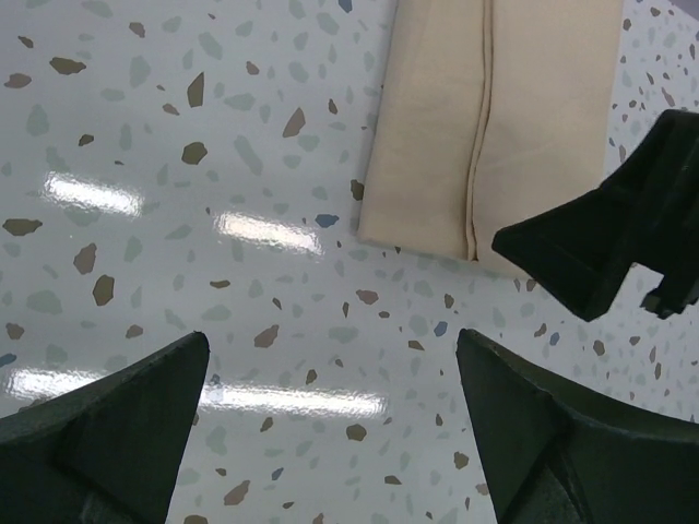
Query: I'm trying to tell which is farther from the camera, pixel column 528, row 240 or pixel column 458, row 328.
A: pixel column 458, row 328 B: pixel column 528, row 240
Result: A
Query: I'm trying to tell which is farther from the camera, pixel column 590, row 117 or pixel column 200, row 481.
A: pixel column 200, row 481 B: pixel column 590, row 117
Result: B
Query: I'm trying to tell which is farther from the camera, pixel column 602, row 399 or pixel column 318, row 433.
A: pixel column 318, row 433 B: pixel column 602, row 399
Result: A
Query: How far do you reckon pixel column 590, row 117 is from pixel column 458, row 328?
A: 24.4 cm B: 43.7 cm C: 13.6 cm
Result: A
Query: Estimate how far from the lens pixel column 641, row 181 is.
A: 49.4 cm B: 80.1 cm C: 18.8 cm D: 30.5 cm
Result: C
